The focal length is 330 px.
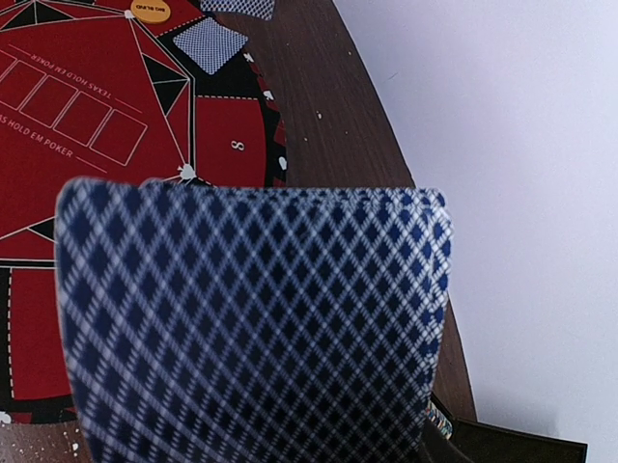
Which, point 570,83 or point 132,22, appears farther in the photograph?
point 570,83

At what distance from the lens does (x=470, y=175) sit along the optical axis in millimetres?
457

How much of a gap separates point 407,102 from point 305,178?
278mm

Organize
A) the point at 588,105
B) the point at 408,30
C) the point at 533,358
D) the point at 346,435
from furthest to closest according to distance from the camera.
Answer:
the point at 408,30 → the point at 533,358 → the point at 588,105 → the point at 346,435

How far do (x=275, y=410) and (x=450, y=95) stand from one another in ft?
1.718

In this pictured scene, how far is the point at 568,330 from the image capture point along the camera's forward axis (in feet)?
1.183

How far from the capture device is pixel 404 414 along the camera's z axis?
60 millimetres

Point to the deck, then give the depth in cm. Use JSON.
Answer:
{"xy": [256, 329], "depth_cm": 5.4}

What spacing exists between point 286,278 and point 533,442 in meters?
0.461

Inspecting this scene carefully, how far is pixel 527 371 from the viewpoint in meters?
0.406

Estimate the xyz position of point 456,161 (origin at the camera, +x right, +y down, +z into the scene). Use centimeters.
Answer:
(22.1, -10.5, 47.0)

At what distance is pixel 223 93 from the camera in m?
0.317

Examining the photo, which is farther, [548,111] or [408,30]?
[408,30]

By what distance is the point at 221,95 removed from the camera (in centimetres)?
31.4

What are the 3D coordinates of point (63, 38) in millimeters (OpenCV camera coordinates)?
(-236, -180, 208)

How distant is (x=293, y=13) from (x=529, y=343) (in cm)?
64.8

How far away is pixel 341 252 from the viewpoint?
57mm

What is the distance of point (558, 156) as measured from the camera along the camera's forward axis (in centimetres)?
35.7
